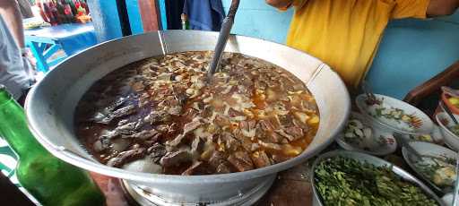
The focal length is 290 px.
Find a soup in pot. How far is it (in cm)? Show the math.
Location: (197, 115)
Edges: (75, 117), (317, 112)
Size in pixels = √((317 - 75)² + (117 - 112)²) = 242 px
Real size ≈ 52.6 cm
Depth = focal length × real size / size in pixels = 290 × 52.6 / 242 = 63.0 cm
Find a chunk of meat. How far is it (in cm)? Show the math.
Location: (126, 157)
Edges: (107, 164), (145, 150)
Size in pixels = √((145 - 107)² + (164 - 150)²) = 40 px
Real size ≈ 7.1 cm
Depth = focal length × real size / size in pixels = 290 × 7.1 / 40 = 51.5 cm
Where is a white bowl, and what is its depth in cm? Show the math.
Location: (394, 124)
Edges: (356, 103), (433, 127)
Size in pixels = √((433 - 356)² + (127 - 103)²) = 81 px
Real size ≈ 18.8 cm
Depth = focal length × real size / size in pixels = 290 × 18.8 / 81 = 67.3 cm
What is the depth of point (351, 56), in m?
0.902
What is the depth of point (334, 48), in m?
0.905
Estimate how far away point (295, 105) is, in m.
0.692
